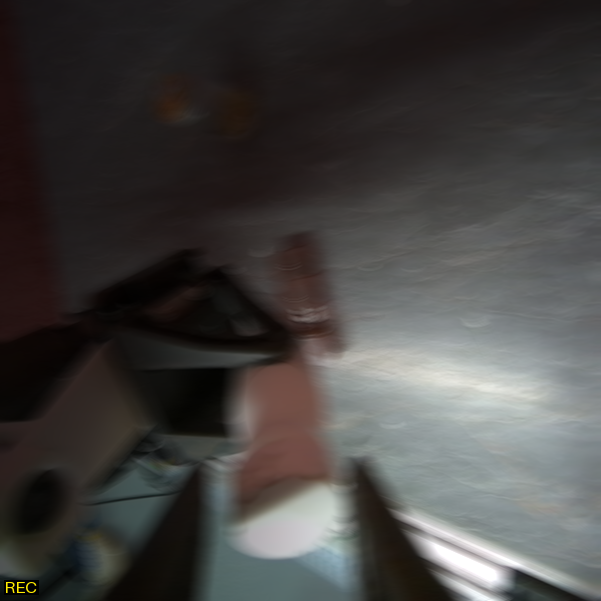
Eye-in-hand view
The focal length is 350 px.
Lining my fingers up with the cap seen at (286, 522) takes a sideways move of 0.5 centimeters to the right.
